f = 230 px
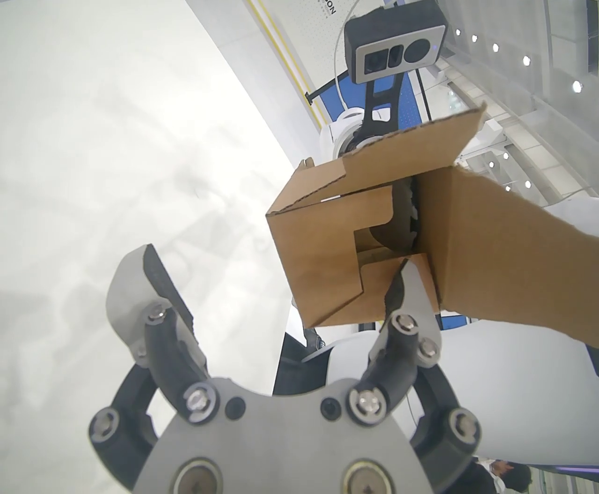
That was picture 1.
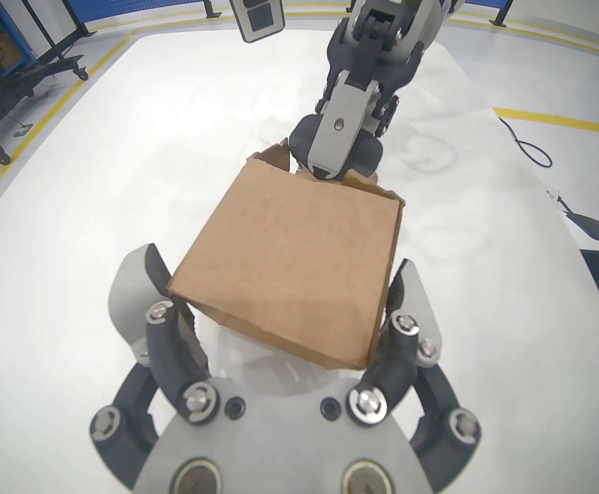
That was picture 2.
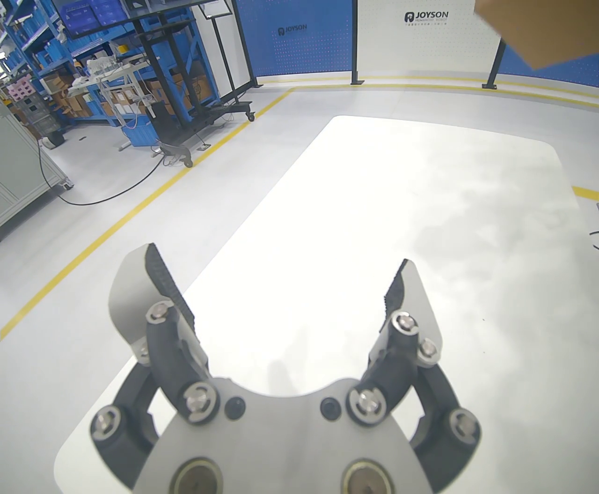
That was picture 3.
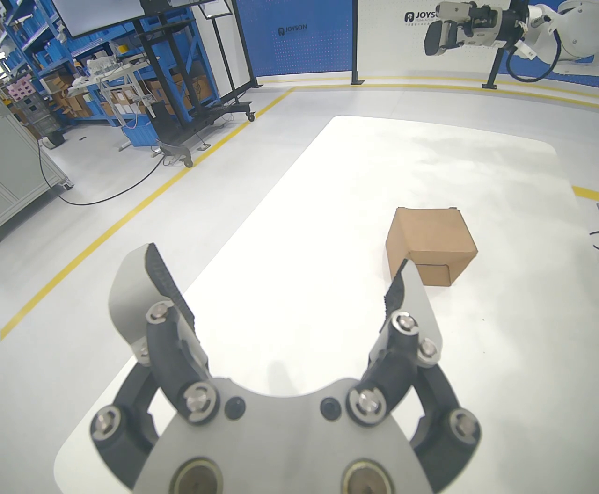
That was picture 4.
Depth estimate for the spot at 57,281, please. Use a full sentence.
The distance between the lens and the spot at 57,281 is 52.0 inches.

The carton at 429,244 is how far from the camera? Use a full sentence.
Judging by eye, the carton at 429,244 is 11.0 inches from the camera.

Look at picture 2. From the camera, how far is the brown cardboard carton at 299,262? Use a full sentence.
Judging by eye, the brown cardboard carton at 299,262 is 3.8 inches from the camera.

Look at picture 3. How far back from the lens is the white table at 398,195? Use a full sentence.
The white table at 398,195 appears at a camera distance of 18.0 inches.

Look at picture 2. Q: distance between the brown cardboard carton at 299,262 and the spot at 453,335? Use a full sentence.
The real-world distance between the brown cardboard carton at 299,262 and the spot at 453,335 is approximately 5.5 inches.

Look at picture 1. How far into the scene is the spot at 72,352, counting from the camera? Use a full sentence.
Measured from the camera, the spot at 72,352 is 7.7 inches away.

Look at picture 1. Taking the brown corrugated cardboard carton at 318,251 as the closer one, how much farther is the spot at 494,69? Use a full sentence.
Relative to the brown corrugated cardboard carton at 318,251, the spot at 494,69 is further back by 144.4 inches.

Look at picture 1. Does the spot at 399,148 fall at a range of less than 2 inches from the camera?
No.

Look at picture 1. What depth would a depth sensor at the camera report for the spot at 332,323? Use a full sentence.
The range from the camera to the spot at 332,323 is 5.4 inches.

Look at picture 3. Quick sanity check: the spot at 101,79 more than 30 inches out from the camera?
Yes.

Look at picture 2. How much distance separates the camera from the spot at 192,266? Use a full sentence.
In camera coordinates, the spot at 192,266 has a depth of 3.9 inches.

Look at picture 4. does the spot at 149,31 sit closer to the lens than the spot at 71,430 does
No.

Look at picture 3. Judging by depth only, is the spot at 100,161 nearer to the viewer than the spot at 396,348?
No.

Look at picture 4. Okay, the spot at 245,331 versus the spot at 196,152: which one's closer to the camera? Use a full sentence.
Of the spot at 196,152 and the spot at 245,331, the one nearer the lens is the spot at 245,331.

